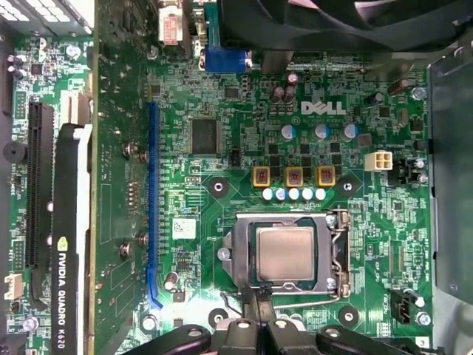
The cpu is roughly 0.032m across.
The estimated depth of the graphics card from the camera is 0.096m.
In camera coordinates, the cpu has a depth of 0.162m.
